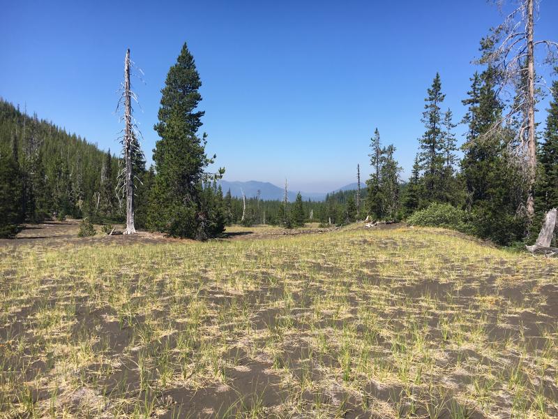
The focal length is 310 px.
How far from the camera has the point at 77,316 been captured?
5953mm

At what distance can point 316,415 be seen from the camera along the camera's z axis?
3.19 metres

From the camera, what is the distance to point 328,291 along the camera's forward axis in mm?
7699

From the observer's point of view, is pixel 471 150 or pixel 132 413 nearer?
pixel 132 413

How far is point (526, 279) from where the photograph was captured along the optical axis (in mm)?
8531

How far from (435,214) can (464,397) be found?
2636 cm

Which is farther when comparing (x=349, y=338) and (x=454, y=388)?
(x=349, y=338)

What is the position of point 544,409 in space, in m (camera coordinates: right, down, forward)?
(2.86, 2.15, 3.29)

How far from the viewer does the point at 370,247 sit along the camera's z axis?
1500 cm

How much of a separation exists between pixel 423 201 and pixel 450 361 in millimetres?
39559

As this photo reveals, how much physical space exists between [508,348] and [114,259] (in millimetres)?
11881

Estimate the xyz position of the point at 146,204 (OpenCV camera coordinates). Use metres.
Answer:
(-17.32, -0.59, 39.81)

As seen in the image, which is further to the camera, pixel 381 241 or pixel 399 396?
pixel 381 241

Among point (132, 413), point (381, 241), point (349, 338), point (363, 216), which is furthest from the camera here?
point (363, 216)

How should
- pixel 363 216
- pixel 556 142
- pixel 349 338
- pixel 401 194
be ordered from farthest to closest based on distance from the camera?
pixel 401 194
pixel 363 216
pixel 556 142
pixel 349 338

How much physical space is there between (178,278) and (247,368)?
520 centimetres

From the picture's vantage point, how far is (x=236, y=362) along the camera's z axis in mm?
4262

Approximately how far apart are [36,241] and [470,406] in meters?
23.2

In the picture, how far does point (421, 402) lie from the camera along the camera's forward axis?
135 inches

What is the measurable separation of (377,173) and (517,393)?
55445 mm

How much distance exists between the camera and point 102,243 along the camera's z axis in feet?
57.8

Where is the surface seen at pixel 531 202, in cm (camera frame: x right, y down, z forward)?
(1332, -35, 1609)

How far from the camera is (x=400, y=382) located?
3.77 meters
